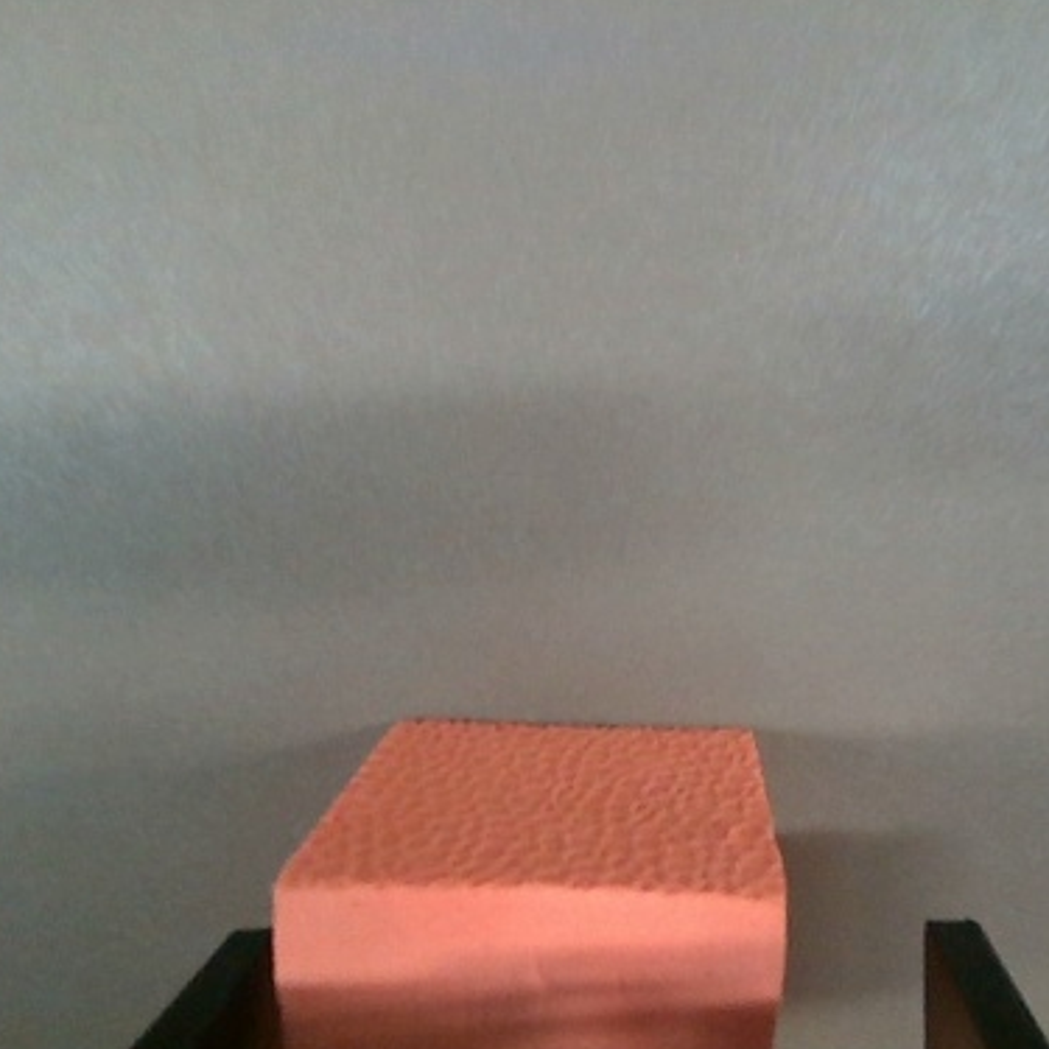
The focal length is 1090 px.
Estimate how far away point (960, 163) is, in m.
0.165
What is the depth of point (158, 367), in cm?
16.6
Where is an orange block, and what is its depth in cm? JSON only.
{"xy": [535, 913], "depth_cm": 12.6}
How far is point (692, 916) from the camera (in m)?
0.126
